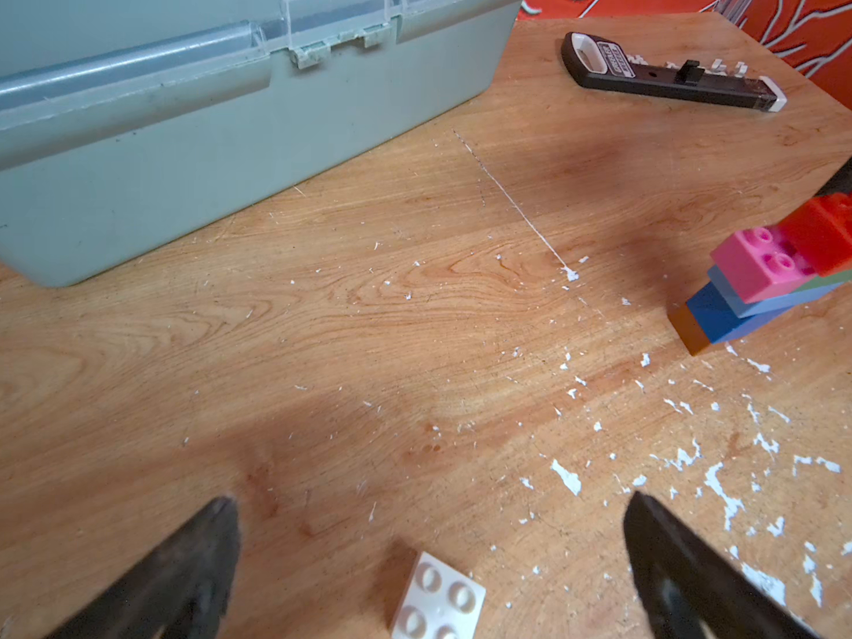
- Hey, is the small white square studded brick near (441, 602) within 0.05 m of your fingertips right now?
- no
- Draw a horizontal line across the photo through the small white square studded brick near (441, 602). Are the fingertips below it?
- no
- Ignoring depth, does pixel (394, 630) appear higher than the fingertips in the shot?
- no
